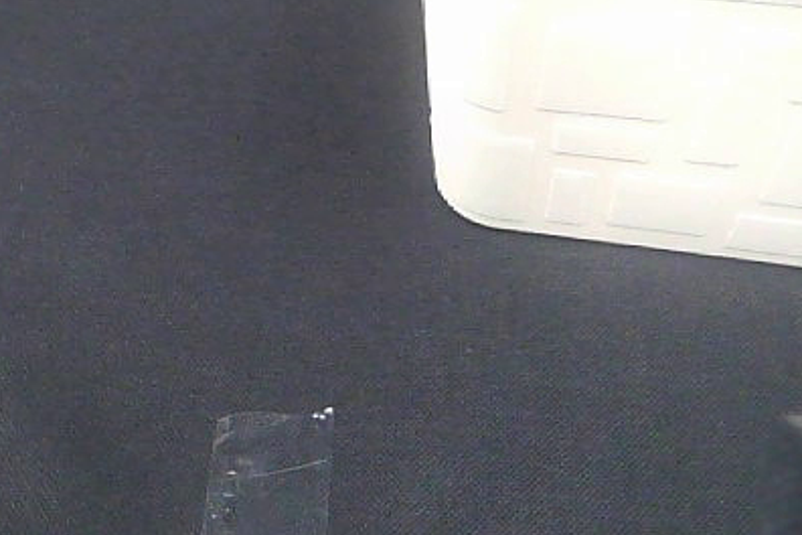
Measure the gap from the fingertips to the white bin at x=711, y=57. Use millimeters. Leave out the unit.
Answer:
245
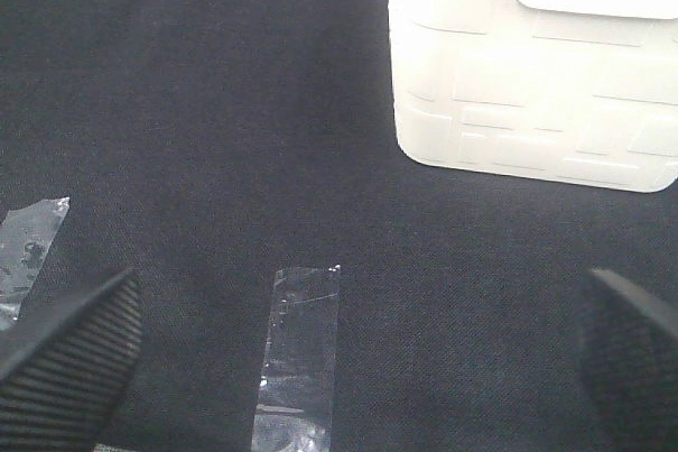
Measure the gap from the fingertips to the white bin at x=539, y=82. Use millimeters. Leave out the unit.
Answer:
250
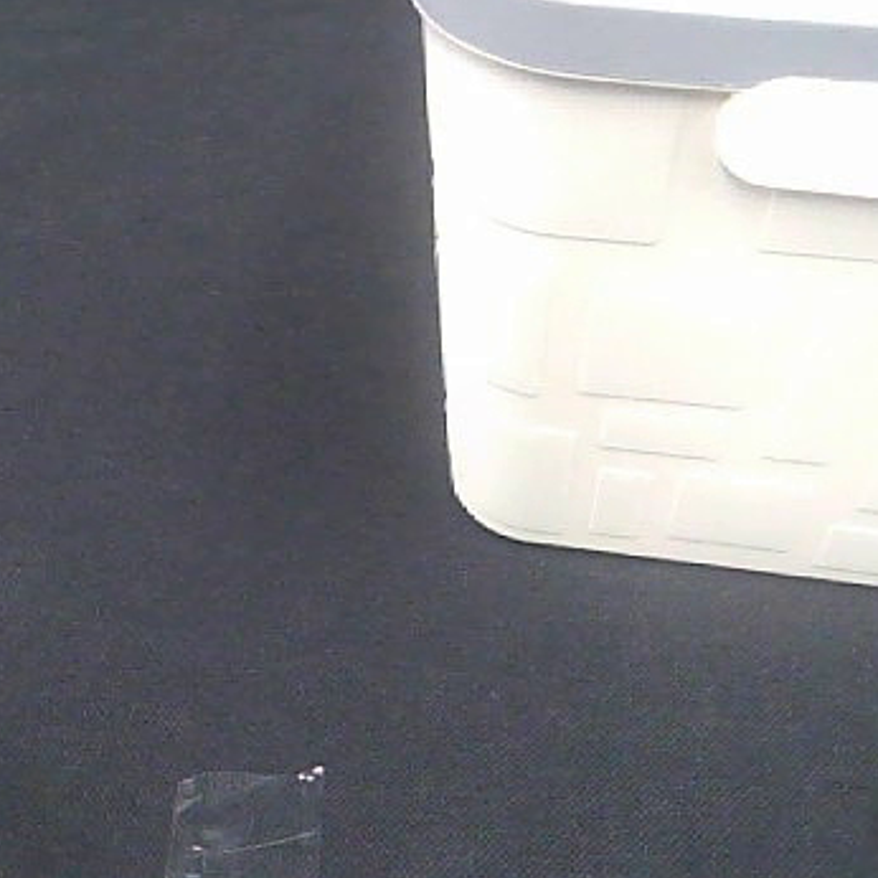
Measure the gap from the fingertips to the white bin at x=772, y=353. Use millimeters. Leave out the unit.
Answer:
250
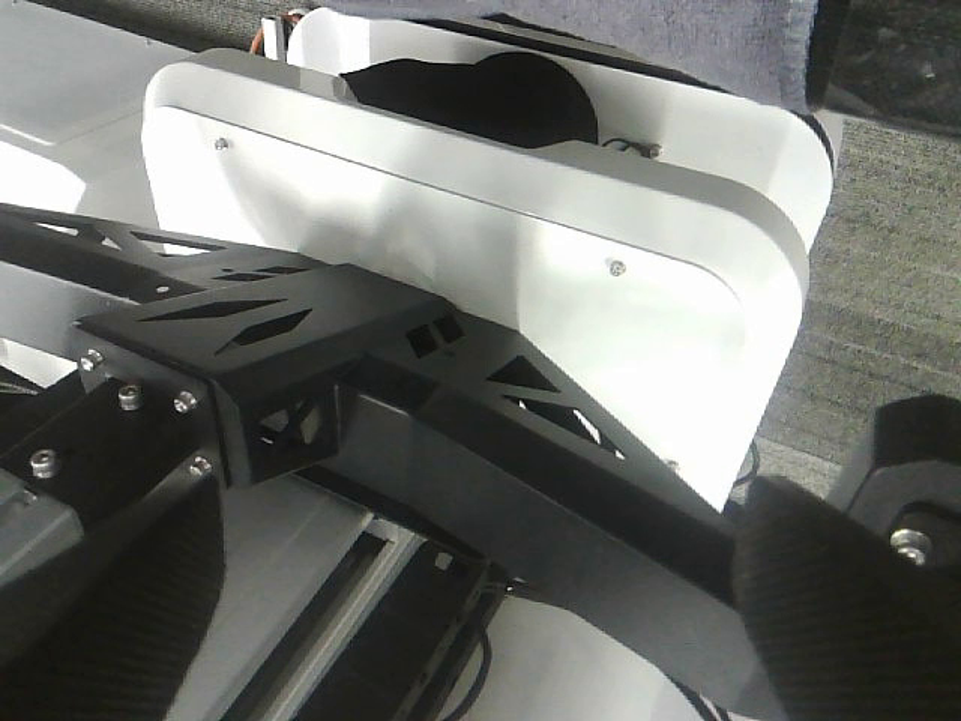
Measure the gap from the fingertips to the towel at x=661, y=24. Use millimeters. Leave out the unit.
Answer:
132
